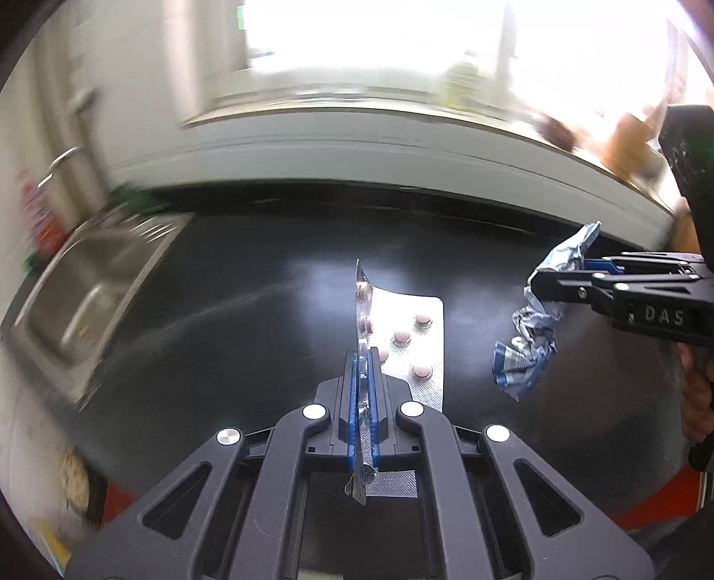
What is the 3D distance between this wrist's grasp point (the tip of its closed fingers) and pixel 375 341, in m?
0.013

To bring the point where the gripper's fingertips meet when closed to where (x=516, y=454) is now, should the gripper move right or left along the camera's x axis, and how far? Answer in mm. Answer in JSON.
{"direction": "right", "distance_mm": 42}

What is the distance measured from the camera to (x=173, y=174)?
44.9cm

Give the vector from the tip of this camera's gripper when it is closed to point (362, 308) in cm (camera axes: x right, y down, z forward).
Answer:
(0.2, -2.6, -0.1)

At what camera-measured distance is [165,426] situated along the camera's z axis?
214 millimetres

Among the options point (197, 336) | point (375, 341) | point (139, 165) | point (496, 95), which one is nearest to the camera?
point (375, 341)

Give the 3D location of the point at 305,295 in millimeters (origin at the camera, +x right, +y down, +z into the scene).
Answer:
(-65, 7, 337)

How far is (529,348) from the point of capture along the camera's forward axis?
138mm

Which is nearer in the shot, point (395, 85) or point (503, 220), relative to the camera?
point (395, 85)

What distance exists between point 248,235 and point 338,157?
0.641 ft

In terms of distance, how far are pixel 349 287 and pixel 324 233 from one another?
11.5cm

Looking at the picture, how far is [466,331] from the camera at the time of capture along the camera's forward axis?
0.307m

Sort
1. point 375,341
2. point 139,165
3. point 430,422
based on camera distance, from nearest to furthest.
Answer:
point 430,422
point 375,341
point 139,165

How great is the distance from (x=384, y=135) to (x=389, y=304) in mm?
343

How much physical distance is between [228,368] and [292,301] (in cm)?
11.3

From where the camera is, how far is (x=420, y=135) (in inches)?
14.59

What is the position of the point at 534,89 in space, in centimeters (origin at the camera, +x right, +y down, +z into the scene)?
(28.6, -32.5, 28.4)

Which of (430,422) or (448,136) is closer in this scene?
(430,422)

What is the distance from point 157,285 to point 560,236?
733 mm

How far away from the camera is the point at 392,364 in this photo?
129 mm

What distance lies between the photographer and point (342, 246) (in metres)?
0.396

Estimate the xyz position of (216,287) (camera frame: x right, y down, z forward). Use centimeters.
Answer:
(-19.3, -0.2, 34.0)

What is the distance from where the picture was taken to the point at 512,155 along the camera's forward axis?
1.184ft

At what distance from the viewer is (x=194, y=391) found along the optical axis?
0.807 ft

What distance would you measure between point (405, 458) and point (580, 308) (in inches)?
17.09

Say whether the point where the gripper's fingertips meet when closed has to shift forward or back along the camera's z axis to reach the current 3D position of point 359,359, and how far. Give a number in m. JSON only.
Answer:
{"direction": "back", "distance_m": 0.020}
